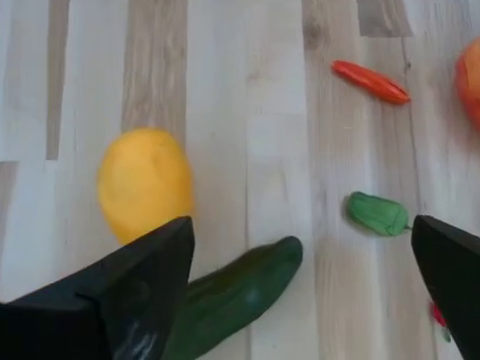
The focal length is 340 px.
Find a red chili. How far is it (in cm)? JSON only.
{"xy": [375, 82], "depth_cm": 23.9}
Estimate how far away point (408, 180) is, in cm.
23.9
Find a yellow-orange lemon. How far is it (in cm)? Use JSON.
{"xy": [144, 174], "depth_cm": 18.5}
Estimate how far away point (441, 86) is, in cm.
25.1
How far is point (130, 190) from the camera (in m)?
0.183
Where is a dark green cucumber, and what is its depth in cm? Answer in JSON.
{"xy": [230, 297], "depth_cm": 19.6}
